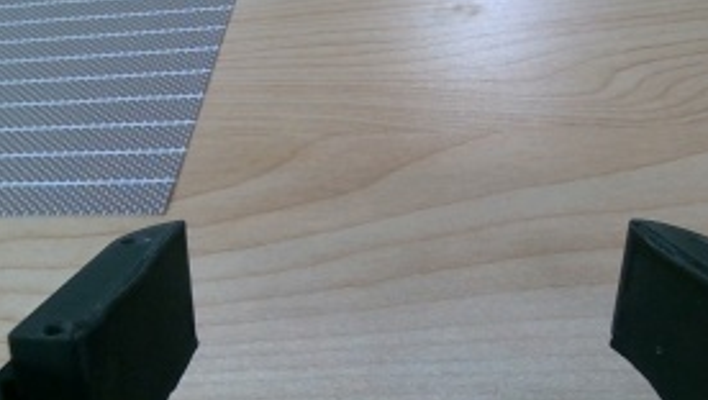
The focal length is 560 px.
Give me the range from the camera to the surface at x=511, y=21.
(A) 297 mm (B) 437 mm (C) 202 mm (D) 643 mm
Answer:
(C)
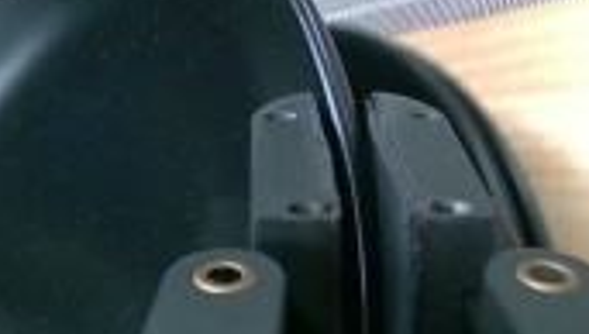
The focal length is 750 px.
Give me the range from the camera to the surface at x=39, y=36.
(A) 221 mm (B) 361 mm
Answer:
(A)
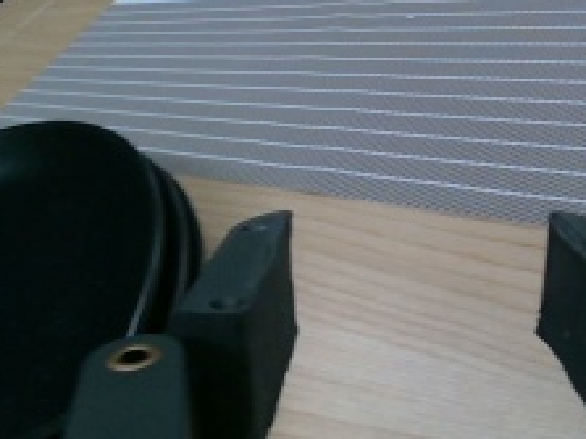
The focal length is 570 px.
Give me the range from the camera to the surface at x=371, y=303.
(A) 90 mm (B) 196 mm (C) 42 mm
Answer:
(B)
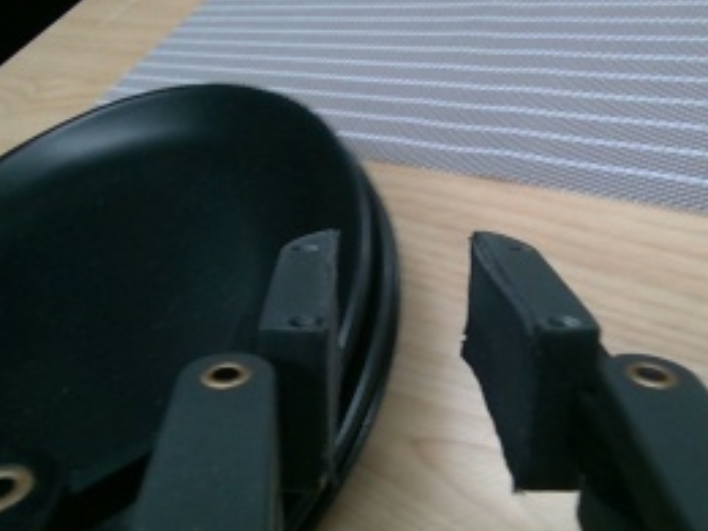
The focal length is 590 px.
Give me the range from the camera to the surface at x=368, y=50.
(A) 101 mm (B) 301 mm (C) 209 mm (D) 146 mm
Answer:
(B)
